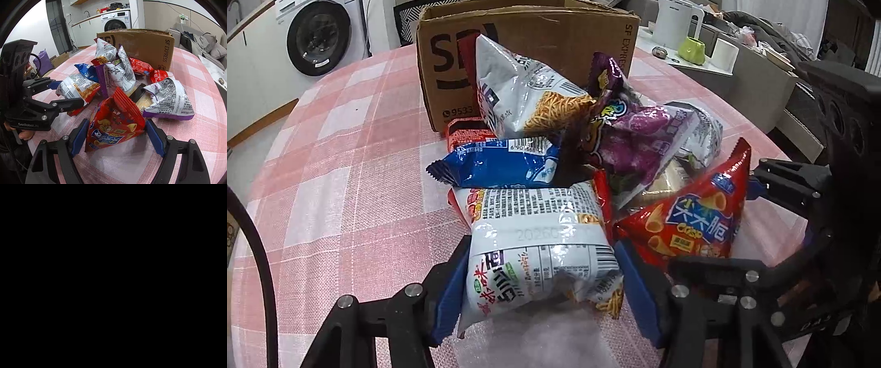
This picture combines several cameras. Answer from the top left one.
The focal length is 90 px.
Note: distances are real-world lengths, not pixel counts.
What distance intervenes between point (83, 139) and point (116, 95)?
6.6 cm

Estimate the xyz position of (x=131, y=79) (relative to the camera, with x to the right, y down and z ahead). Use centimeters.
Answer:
(2.5, -3.3, 14.8)

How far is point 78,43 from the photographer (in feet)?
9.028

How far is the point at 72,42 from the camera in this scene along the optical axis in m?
2.601

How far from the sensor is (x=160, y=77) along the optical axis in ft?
0.605

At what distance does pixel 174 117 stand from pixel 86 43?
345.0cm

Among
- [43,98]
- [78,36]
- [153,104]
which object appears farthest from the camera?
[78,36]

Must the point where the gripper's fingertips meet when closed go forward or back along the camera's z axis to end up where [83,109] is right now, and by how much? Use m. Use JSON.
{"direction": "forward", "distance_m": 0.057}

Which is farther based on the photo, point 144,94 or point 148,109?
point 144,94

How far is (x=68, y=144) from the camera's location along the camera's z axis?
0.063 metres

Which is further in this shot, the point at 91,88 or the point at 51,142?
the point at 91,88

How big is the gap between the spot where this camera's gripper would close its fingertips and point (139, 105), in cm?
5.2

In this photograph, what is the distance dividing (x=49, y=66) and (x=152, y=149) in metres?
1.876

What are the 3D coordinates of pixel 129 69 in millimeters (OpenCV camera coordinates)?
(21, -49, 143)

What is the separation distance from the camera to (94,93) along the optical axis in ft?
0.523

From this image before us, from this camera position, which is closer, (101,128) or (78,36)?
(101,128)

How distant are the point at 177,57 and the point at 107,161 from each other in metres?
0.483

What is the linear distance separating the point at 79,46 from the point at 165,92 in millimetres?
3786

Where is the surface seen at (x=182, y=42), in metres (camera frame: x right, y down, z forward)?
(1.190, -1.019, 1.007)

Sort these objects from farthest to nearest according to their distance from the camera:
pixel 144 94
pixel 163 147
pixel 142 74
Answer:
1. pixel 142 74
2. pixel 144 94
3. pixel 163 147

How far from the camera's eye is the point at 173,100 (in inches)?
4.15

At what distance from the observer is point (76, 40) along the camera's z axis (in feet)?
8.591

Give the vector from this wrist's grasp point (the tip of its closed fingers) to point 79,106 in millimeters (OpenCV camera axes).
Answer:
(-65, -22, 6)

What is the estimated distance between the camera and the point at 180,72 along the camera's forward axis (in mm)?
238

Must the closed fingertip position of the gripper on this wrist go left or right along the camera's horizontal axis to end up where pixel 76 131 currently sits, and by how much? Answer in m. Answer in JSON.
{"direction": "left", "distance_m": 0.045}

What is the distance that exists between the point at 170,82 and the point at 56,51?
7.736 feet

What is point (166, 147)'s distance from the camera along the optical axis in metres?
0.062
